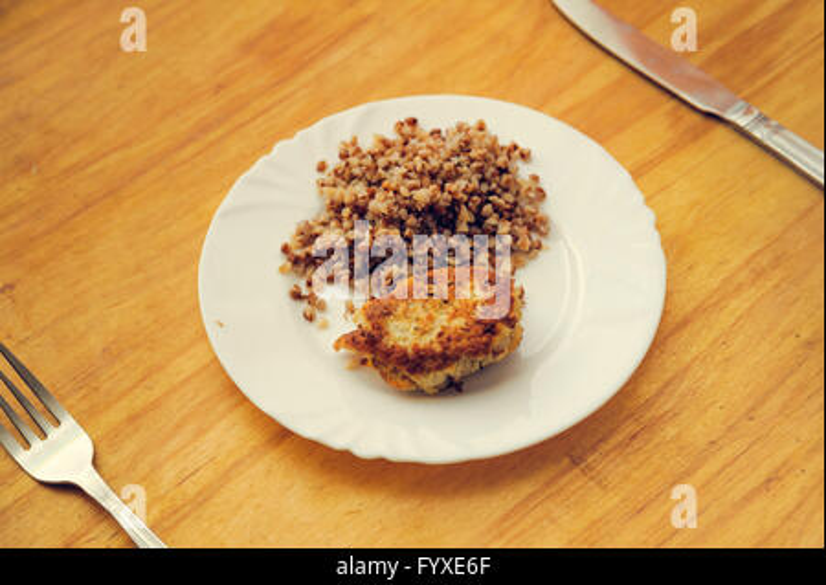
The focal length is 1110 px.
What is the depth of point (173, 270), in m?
0.507
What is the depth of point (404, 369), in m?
0.437
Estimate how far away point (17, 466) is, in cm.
45.0
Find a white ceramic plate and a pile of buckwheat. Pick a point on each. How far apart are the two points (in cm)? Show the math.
White ceramic plate: at (496, 400), depth: about 44.1 cm
Pile of buckwheat: at (421, 195), depth: about 48.4 cm
Gap in the image plane: about 9.1 cm
Depth gap = 48.4 - 44.1 = 4.3 cm
Total distance = sqrt(gap in the image plane^2 + depth gap^2) = sqrt(9.1^2 + 4.3^2) = 10.1 cm
